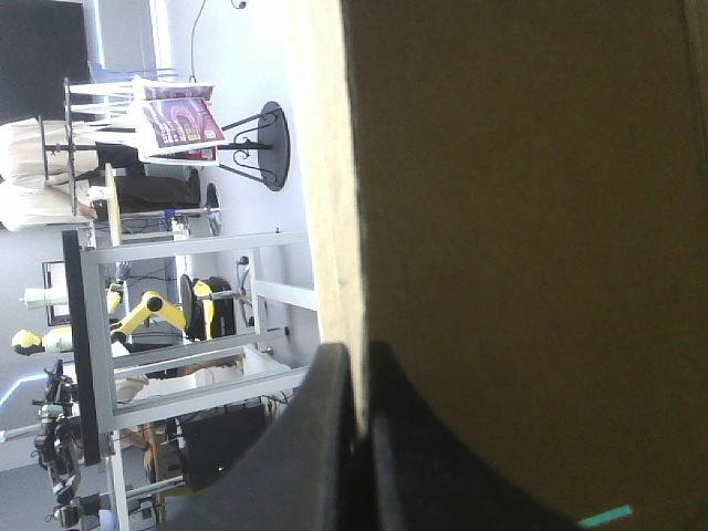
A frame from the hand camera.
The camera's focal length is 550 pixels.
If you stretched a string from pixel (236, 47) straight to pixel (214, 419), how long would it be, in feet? I get 5.5 feet.
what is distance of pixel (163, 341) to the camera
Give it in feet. The camera is 10.9 feet from pixel (163, 341).
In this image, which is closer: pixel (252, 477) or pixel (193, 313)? Pixel (252, 477) is in front.
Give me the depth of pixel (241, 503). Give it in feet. It's about 0.2 feet away.
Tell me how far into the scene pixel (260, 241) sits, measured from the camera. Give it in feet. I'd say 6.4 feet.
